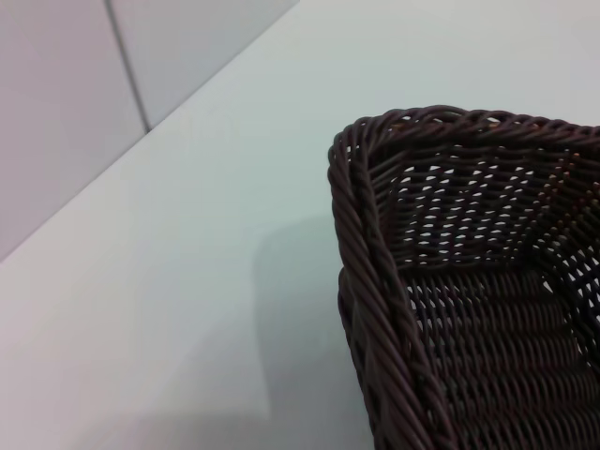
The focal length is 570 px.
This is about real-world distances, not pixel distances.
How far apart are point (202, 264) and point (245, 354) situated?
0.064 m

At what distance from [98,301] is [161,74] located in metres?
0.155

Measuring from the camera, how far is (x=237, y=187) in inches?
15.17

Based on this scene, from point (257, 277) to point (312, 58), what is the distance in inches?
7.95

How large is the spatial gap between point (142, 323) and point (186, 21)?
197 mm

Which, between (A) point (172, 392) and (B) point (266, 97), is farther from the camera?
(B) point (266, 97)

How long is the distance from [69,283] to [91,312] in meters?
0.025

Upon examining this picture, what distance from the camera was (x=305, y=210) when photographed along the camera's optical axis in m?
0.376

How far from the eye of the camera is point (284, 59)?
45.7cm

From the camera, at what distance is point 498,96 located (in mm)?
436

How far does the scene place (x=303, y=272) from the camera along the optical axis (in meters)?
0.350

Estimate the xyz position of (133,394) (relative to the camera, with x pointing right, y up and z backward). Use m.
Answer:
(-0.086, -0.089, -0.307)

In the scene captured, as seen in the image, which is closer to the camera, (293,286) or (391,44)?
(293,286)

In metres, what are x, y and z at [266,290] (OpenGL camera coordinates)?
(-0.016, -0.038, -0.343)

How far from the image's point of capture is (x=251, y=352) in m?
0.322

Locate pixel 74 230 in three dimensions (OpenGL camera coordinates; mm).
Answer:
(-139, -2, -364)

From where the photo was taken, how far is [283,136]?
1.350 ft

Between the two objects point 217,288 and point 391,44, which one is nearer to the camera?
point 217,288

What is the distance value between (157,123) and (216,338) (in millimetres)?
170

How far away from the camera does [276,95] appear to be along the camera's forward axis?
0.434 meters

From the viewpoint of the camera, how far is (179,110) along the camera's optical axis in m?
0.421
